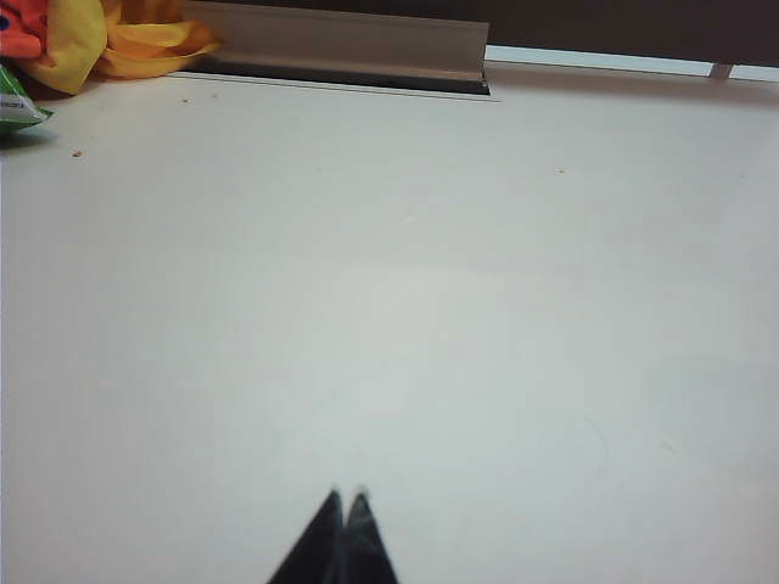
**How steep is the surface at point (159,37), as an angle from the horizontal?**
43°.

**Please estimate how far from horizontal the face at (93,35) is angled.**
77°.

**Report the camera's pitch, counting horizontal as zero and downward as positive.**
38°.

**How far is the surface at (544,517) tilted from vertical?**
90°.

